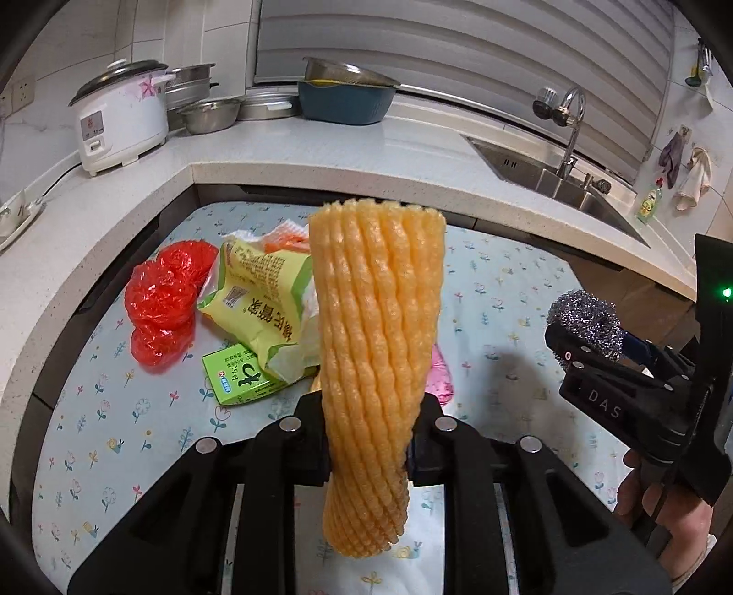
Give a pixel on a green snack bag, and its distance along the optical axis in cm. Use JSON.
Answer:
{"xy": [261, 302], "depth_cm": 19.1}

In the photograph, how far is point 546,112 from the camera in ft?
1.667

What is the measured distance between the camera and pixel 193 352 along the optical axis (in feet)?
0.749

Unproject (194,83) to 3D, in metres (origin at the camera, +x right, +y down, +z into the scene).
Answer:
(-0.475, -0.586, 0.496)

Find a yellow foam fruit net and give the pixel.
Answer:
[374, 366]

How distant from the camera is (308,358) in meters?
0.166

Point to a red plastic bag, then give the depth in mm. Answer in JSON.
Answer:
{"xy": [163, 298], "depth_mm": 203}

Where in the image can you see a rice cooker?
[119,119]

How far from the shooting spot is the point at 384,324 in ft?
0.231

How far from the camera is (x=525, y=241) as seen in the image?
44.2 centimetres

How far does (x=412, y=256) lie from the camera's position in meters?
0.068

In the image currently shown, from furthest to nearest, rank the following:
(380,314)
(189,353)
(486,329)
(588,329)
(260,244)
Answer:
1. (486,329)
2. (189,353)
3. (260,244)
4. (588,329)
5. (380,314)

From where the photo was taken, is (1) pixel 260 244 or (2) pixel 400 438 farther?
(1) pixel 260 244

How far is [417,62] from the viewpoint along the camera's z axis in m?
0.675

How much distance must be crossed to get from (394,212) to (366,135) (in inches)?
23.08

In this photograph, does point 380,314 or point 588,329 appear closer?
point 380,314

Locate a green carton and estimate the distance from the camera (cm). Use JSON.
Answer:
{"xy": [241, 378], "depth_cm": 19.3}

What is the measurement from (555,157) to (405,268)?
1.123m

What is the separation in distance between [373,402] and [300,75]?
41.75 inches

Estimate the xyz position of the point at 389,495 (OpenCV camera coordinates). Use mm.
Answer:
(7, 67, 78)

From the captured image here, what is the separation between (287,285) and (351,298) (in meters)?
0.091

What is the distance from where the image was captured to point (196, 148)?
433 millimetres
